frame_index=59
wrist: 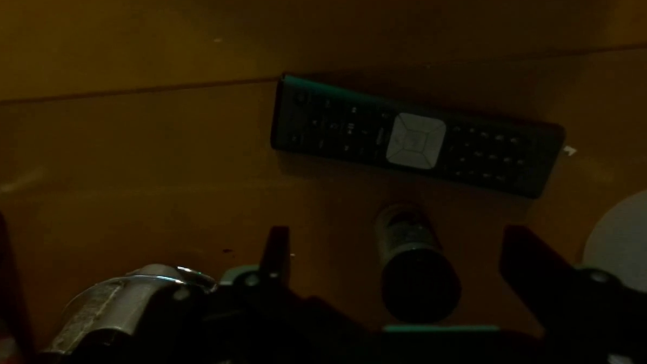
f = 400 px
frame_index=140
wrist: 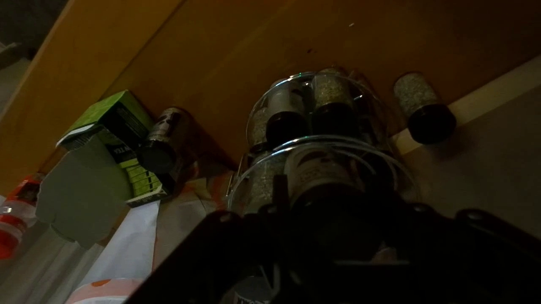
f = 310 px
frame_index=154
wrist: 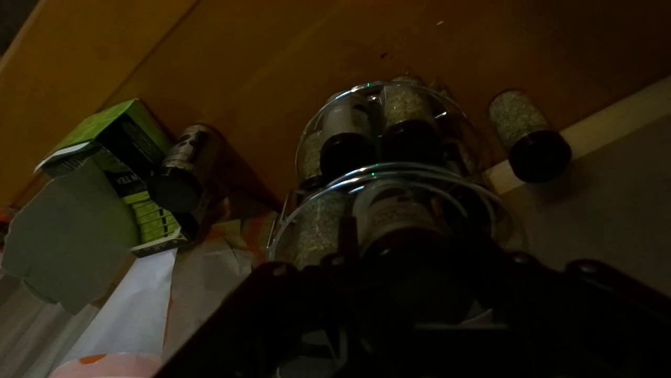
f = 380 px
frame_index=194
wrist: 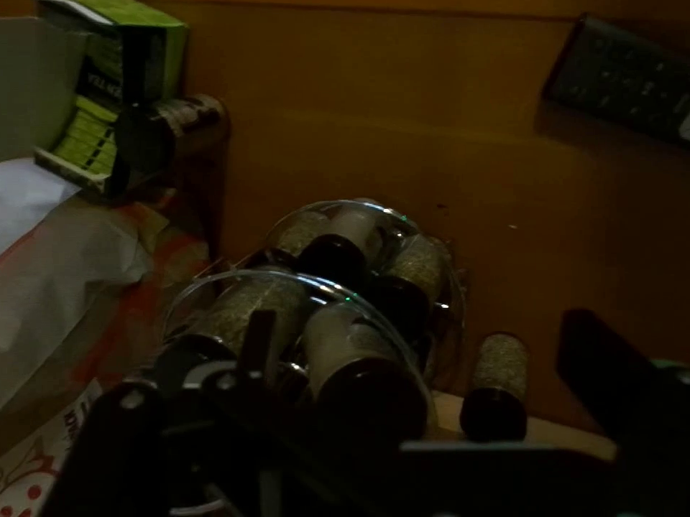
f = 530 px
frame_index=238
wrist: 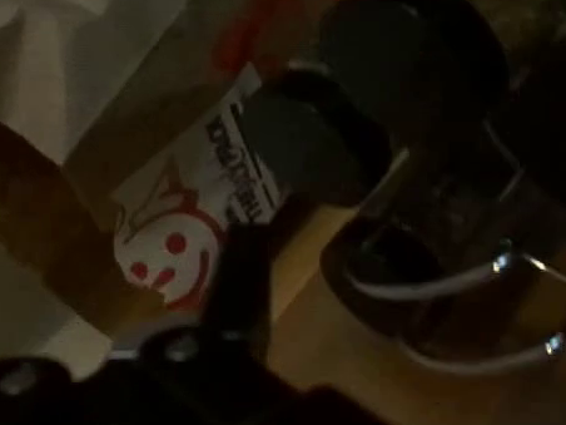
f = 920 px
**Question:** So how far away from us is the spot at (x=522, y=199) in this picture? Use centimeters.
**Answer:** 30.7 centimetres

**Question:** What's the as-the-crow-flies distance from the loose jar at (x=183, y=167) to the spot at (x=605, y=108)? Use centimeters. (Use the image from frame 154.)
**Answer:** 39.8 centimetres

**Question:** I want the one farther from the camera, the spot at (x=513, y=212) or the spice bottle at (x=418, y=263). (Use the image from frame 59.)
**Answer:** the spot at (x=513, y=212)

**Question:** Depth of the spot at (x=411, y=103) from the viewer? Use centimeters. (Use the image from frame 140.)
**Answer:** 33.5 centimetres

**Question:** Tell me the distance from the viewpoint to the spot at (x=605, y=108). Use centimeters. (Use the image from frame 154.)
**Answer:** 36.9 centimetres

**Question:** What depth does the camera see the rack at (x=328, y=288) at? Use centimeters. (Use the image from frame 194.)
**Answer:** 29.2 centimetres

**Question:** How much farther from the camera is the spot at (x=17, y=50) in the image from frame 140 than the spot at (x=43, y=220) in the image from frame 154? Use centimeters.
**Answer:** 92.8 centimetres

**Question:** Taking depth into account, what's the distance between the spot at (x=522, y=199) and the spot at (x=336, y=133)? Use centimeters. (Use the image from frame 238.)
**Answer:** 9.6 centimetres

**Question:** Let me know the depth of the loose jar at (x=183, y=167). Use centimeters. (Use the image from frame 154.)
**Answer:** 33.7 centimetres

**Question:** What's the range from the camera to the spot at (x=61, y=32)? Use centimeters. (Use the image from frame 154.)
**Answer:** 35.1 centimetres

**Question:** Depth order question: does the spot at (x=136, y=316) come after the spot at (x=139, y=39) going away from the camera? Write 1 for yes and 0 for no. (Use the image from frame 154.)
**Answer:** 1

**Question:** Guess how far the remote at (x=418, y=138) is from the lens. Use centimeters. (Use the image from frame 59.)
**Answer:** 26.4 centimetres

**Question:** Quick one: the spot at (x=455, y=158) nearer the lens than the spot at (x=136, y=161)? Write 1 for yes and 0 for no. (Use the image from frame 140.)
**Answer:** 1

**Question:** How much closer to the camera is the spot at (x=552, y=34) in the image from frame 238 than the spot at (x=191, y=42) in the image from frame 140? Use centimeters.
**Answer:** 16.2 centimetres

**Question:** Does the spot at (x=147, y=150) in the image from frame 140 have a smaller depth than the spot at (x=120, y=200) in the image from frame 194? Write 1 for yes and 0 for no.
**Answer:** 1

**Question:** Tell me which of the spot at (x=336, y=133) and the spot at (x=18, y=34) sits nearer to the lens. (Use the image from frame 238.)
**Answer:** the spot at (x=336, y=133)

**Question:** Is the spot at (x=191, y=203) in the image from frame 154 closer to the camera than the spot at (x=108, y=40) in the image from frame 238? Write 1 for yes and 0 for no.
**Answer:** 0

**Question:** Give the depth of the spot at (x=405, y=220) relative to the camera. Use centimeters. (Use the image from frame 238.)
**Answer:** 28.6 centimetres

